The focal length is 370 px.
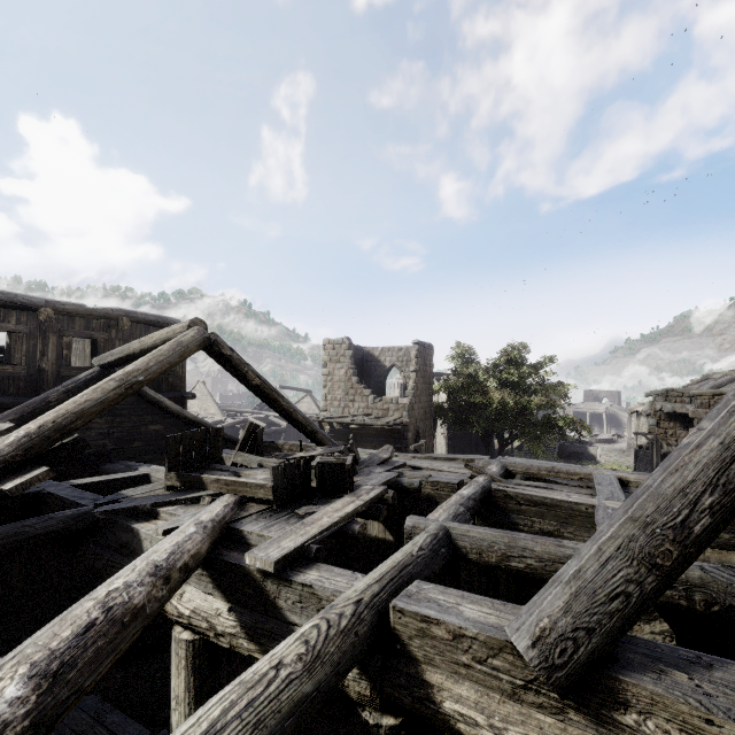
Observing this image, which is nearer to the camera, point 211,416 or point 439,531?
point 439,531

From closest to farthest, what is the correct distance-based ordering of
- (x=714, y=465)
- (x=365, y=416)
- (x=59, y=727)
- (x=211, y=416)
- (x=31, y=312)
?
(x=714, y=465)
(x=59, y=727)
(x=31, y=312)
(x=365, y=416)
(x=211, y=416)

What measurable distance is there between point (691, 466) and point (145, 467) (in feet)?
31.4

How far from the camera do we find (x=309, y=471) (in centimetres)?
573

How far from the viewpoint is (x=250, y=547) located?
4.13 metres

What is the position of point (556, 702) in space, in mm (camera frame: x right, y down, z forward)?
(1190, 2108, 2314)

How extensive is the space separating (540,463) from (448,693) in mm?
6570

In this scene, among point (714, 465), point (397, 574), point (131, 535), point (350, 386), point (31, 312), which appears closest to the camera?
point (714, 465)

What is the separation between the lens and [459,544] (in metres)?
4.34

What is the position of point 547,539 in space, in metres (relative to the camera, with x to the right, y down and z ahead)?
(1.95, 1.87, 3.99)

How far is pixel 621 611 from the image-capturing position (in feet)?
7.10

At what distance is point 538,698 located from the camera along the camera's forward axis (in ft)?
7.78

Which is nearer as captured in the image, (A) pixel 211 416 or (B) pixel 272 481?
(B) pixel 272 481

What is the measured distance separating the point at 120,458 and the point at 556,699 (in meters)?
11.1

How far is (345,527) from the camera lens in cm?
448

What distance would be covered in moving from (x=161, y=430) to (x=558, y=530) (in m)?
10.7

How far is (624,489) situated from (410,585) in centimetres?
554

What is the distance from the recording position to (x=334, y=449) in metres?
7.35

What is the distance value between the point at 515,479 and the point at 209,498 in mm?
5989

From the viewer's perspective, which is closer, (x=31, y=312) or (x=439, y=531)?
(x=439, y=531)

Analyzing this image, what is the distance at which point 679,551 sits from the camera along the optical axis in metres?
2.20

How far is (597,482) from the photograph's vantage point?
6.77 metres

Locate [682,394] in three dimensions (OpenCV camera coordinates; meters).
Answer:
(16.22, 1.39, 18.91)
